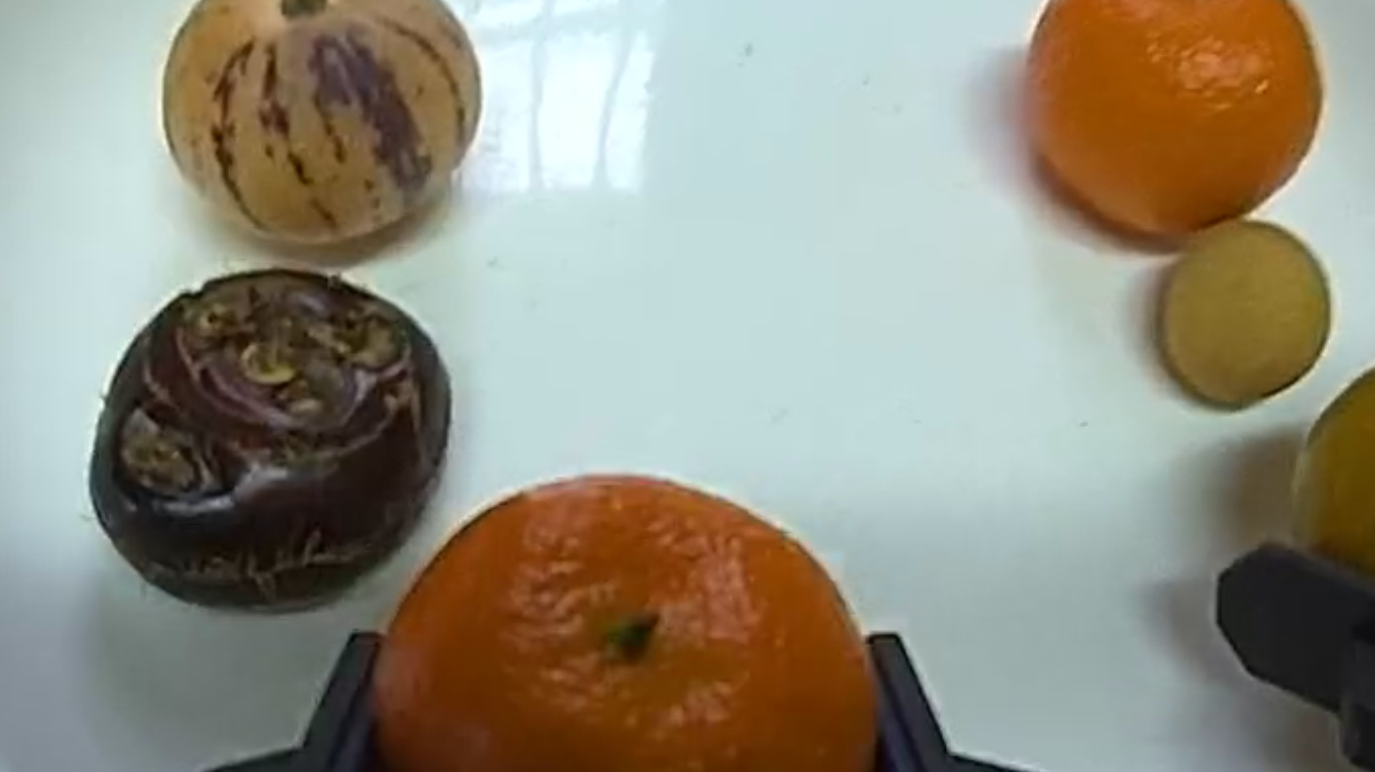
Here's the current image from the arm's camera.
(1) Suppose each object is pasted where the other one was. Is the striped tan fruit @ x=320, y=98 now to the right or left of the small yellow fruit @ x=1242, y=308?
A. right
B. left
Solution: A.
(2) Taking error as where the robot ended minus where it should be, in image x increasing rightward: if it should be at the small yellow fruit @ x=1242, y=308 but ended at the striped tan fruit @ x=320, y=98, is the error positive or negative?
A. negative
B. positive
Solution: A.
(3) Panning which way, left or right, would carry the dark brown fruit @ x=276, y=425 out of view before it ever reaches the centre?
A. right
B. left
Solution: A.
